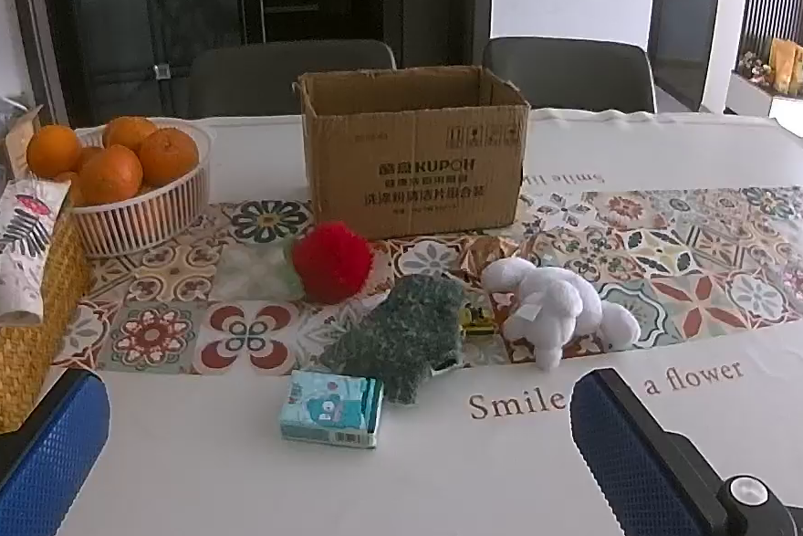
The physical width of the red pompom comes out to 0.07m.
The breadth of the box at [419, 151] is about 0.23m.
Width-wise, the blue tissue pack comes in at 0.07m.
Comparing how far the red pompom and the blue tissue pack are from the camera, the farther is the red pompom.
